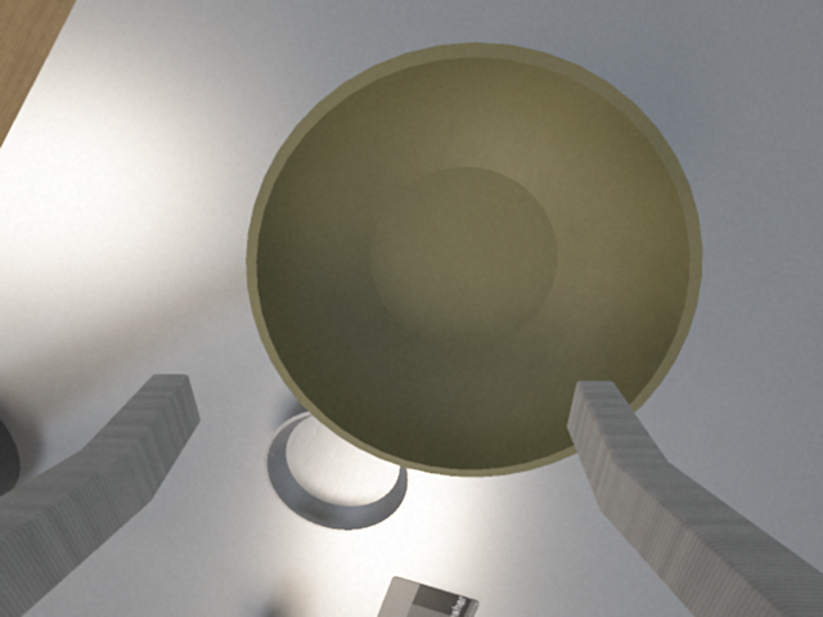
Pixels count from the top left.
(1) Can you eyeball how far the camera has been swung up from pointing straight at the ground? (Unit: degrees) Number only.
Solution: 21
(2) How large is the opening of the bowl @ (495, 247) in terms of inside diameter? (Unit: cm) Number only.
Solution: 14.2
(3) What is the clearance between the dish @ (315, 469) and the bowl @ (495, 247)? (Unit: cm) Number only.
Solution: 2.2
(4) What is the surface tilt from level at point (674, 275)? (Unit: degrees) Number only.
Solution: 82
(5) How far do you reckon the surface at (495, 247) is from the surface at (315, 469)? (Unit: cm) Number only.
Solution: 15.1
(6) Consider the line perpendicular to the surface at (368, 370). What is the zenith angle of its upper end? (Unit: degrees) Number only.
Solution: 45
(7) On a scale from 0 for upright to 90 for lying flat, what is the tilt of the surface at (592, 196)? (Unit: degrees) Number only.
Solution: 53
